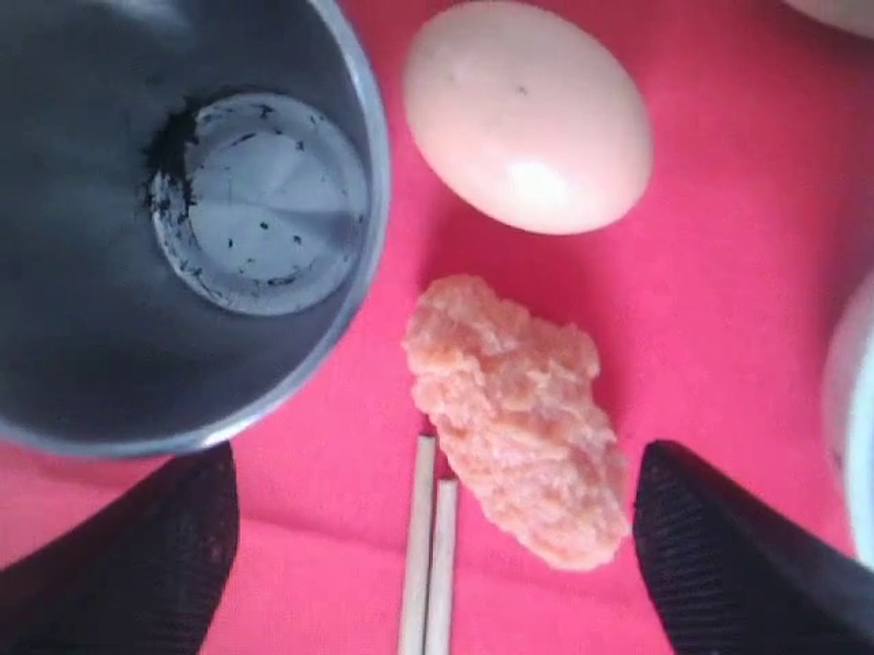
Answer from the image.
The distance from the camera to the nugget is 146 millimeters.
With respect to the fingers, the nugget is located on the right.
